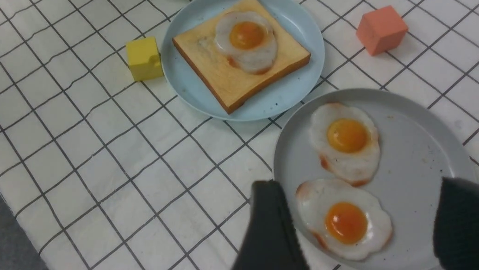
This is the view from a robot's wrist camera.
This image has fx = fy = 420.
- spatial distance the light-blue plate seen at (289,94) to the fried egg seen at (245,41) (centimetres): 7.9
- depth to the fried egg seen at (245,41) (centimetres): 47.9
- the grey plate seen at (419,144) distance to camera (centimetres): 43.0
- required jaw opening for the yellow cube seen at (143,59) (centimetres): 3.8
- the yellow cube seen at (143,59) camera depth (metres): 0.472
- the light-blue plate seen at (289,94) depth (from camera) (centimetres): 47.0
